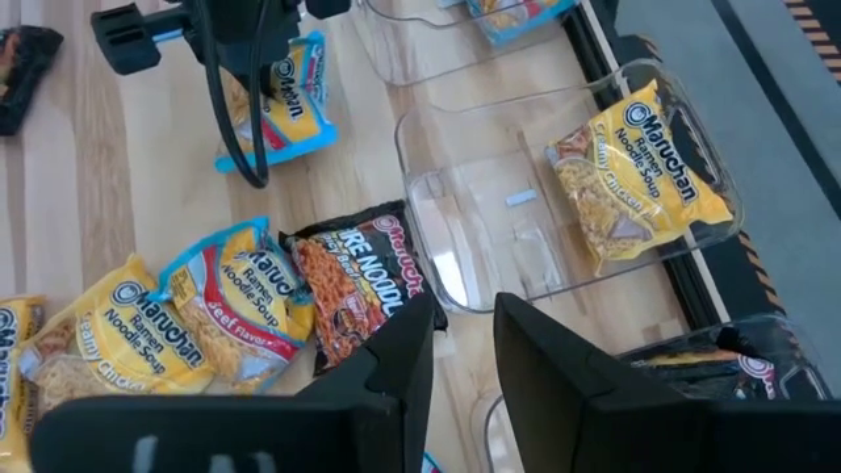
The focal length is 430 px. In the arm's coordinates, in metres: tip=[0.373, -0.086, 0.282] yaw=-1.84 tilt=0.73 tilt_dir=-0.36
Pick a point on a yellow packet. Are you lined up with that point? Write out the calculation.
Yellow packet: pixel (636, 178)
Spot straight below the gripper: (412, 376)
Gap right in the image ~ 0.198 m
Gap up in the image ~ 0.169 m
Image right, in the arm's axes = (cos(yaw), sin(yaw)) = (cos(-1.84), sin(-1.84)) = (-0.266, -0.964)
Image up, in the arm's axes = (-sin(yaw), cos(yaw)) = (0.964, -0.266)
Move = gap right * image right + gap up * image up = 0.198 * (-0.266, -0.964) + 0.169 * (0.964, -0.266) = (0.110, -0.236) m
Goal = tip + move = (0.373, -0.086) + (0.110, -0.236) = (0.483, -0.322) m
Length of the move = sqrt(0.110**2 + (-0.236)**2) = 0.260 m
Lined up (within 0.02 m)? 0.260 >= 0.02, so no
